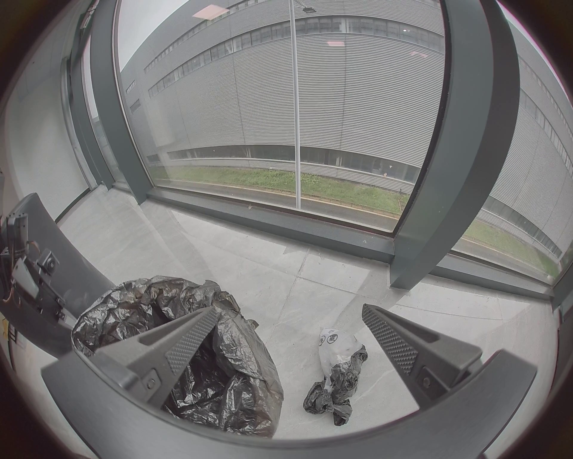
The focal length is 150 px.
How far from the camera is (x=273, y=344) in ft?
0.985

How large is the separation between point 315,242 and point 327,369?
1.114 ft

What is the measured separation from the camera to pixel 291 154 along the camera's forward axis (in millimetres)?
398

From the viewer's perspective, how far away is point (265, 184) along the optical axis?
50.7 centimetres

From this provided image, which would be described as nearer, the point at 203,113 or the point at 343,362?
the point at 343,362

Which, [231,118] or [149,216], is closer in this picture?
[231,118]

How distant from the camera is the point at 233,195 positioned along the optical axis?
60.7 centimetres

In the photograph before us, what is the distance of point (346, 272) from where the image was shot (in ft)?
1.355

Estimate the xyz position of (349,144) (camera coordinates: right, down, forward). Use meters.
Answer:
(0.146, -0.202, 0.321)

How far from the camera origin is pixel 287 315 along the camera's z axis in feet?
1.130

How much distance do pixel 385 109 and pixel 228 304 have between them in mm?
432

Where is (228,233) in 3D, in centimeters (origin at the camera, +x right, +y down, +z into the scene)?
(-21.6, 1.1, 55.2)

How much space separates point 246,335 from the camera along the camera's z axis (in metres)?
0.127

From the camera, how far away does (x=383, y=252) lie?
395 mm

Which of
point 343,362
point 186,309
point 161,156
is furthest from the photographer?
point 161,156

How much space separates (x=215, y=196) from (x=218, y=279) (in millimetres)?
393

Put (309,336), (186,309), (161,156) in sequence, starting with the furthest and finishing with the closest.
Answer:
1. (161,156)
2. (309,336)
3. (186,309)

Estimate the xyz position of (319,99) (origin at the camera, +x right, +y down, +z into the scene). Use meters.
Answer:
(0.072, -0.287, 0.275)

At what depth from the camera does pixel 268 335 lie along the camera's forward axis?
1.030ft

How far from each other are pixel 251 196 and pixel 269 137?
0.801ft

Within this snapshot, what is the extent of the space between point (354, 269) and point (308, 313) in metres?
0.182

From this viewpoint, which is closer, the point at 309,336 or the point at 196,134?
the point at 309,336

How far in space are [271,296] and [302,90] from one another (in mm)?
496
